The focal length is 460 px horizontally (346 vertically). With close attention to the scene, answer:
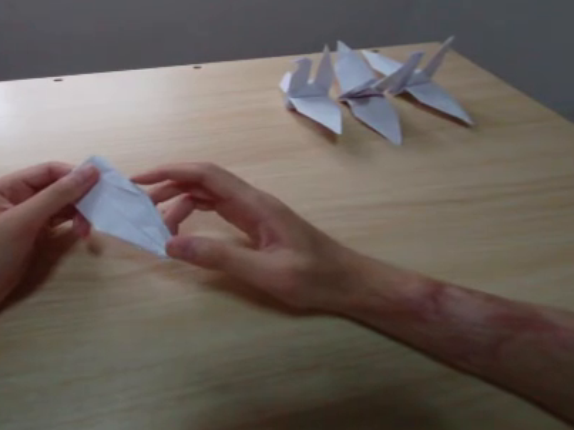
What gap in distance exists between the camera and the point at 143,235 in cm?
28.8

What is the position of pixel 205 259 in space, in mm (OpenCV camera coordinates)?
(-47, 34, 281)

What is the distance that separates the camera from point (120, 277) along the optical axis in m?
0.348

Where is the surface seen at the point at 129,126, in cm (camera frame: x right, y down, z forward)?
(-16.1, -11.6, 45.2)

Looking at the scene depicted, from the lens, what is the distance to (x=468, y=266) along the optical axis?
40.1 cm

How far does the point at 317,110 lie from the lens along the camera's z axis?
1.544 feet

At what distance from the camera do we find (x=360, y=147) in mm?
482

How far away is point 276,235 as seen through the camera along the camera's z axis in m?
0.303

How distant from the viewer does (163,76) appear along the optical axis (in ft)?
1.681

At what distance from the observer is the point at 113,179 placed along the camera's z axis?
0.295 metres

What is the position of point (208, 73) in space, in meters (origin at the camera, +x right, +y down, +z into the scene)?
(-0.090, -0.226, 0.533)

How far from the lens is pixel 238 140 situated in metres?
0.460
